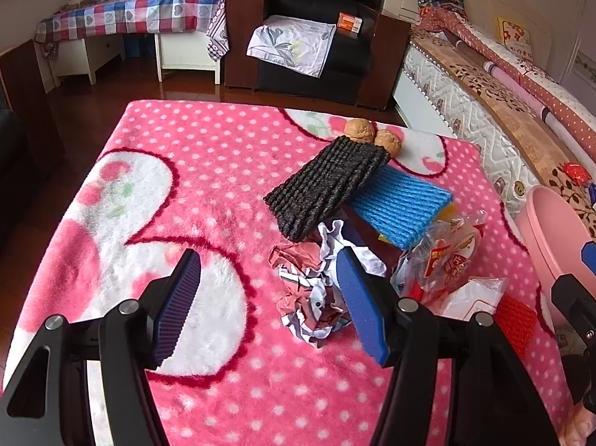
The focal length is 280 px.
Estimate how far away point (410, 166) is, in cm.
31.1
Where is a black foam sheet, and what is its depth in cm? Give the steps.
Location: (326, 184)
Edges: (277, 223), (374, 144)
Size in the image = √((374 - 277)² + (223 - 144)²) = 125 px
True size ≈ 8.9 cm
Distance = focal length × true size / size in the image = 280 × 8.9 / 125 = 19.9 cm
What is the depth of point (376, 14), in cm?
107.1
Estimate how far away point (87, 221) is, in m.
0.202
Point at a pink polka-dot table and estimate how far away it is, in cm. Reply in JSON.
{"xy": [192, 158], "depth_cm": 27.9}
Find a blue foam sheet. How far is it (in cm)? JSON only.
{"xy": [401, 206], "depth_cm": 17.7}
